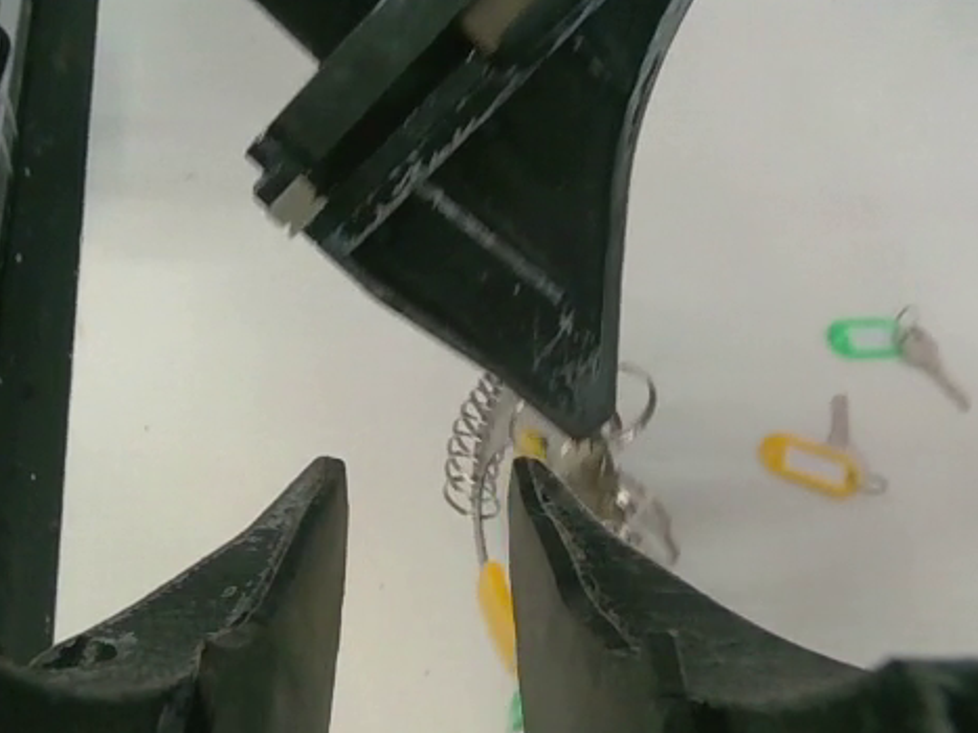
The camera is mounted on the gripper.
For a narrow frame that holds only half the photo, right or left, which half should go in so the green tag seen at <863, 338> is included?
[A] right [B] left
A
If a hook dragged the yellow tag seen at <809, 463> horizontally until it reached the nearer side edge of the picture, would it move left or right?
[A] right [B] left
A
Starting at the middle of the photo, does the path to the green tag seen at <863, 338> head towards or away from the right border?
[A] towards [B] away from
A
Scrolling through this picture from its upper end, which of the yellow tag seen at <809, 463> or the green tag seen at <863, 338> do you come across first?
[A] the yellow tag [B] the green tag
B
